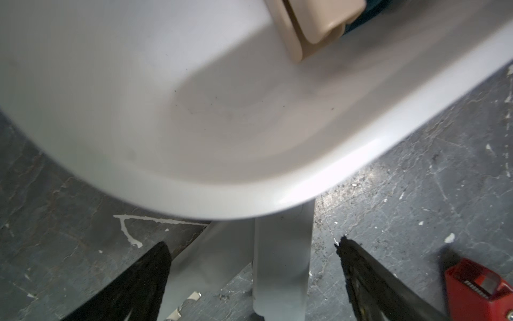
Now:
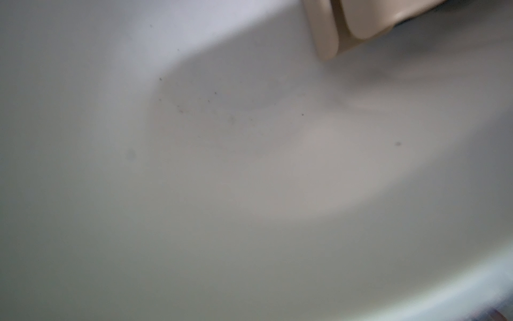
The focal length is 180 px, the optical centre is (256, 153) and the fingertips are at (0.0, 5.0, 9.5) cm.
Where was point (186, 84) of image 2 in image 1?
[196, 95]
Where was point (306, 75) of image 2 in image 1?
[285, 77]
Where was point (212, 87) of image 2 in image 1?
[214, 94]
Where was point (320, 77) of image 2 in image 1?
[295, 77]
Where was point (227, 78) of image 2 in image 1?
[226, 87]
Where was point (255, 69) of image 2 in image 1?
[246, 77]
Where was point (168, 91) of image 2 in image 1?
[181, 99]
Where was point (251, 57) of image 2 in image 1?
[241, 68]
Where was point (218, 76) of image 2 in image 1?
[219, 86]
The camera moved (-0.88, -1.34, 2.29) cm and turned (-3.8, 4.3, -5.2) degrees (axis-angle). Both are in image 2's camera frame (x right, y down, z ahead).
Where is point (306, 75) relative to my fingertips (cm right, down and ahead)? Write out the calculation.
In image 1: (285, 77)
Lens distortion: small
With the camera's turn undone = (285, 77) rotated by (3.8, -4.3, 5.2) degrees = (279, 66)
Disparity in x = 279 − 306 = -27 px
Pixels from centre = 279 − 256 = 23 px
Depth = (focal length × move right − pixels from centre × move ahead) / disparity = (180 × (-0.88) − 23 × 2.29) / (-27) = (-158.4 − 52.67) / (-27) = -211.07 / (-27) = 7.8 cm
Right of the camera ≈ 2.2 cm
Down from the camera ≈ -3.2 cm
From the fingertips = (right, down, depth) − fingertips = (2.2, -3.2, 7.8) − (0.0, 5.0, 9.5) = (2.2, -8.2, -1.7) cm
Between the fingers? no
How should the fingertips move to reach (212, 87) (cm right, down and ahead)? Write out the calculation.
In image 1: (214, 94)
Lens distortion: small, but non-square pixels can throw off triangulation
Estimated depth ≈ 7.7 cm
Right of the camera ≈ -1.9 cm
Down from the camera ≈ -2.6 cm
From the fingertips = (right, down, depth) − fingertips = (-1.9, -2.6, 7.7) − (0.0, 5.0, 9.5) = (-1.9, -7.6, -1.8) cm
Between the fingers? no
